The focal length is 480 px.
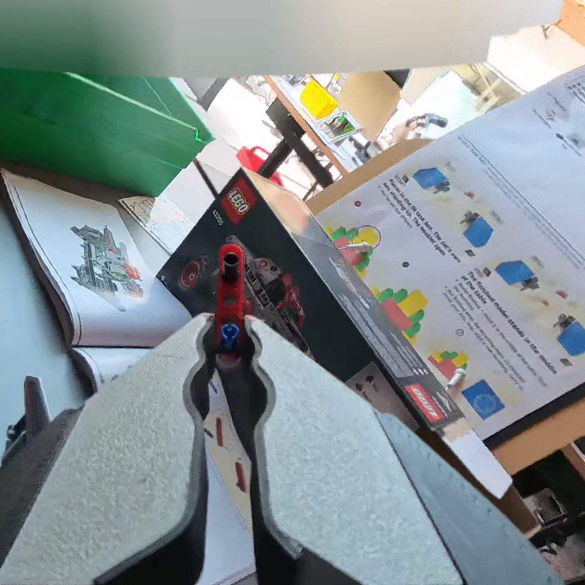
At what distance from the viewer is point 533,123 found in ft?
1.91

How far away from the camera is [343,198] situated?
55.2cm

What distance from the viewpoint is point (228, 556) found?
29.5 cm

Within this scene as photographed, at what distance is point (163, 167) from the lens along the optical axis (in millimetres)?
564

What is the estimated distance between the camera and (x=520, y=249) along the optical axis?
0.51 metres

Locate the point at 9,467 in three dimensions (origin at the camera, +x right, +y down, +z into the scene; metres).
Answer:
(-0.049, 0.030, 0.072)

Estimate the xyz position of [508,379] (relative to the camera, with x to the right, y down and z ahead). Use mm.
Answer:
(191, 84, 455)

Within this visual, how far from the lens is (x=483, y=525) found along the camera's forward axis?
7.3 centimetres

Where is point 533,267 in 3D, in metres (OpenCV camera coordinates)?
(0.222, -0.016, 0.496)

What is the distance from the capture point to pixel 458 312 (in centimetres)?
48.6

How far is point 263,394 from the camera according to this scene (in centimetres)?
10.1

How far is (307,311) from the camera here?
0.37 metres
